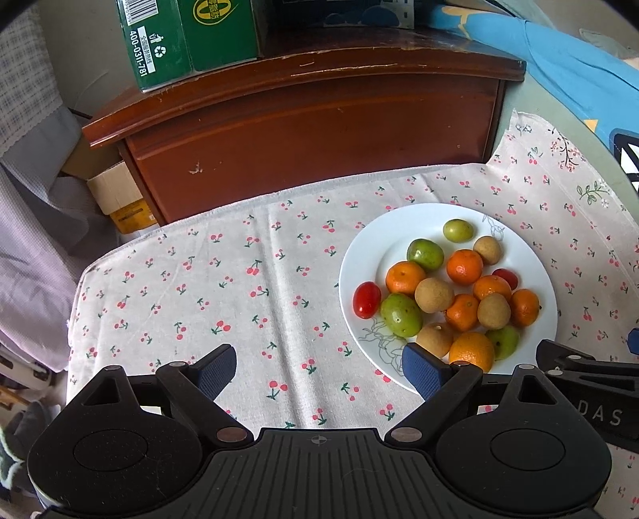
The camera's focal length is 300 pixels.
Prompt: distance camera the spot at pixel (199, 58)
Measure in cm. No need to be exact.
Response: 18 cm.

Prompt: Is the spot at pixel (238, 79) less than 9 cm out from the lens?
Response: No.

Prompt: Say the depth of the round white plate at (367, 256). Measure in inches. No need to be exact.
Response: 11 in.

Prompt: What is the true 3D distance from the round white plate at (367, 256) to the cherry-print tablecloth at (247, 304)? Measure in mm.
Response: 116 mm.

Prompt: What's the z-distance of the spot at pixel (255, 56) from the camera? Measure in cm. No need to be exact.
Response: 20 cm.

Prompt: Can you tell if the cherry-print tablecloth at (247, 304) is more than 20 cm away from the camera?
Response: Yes.

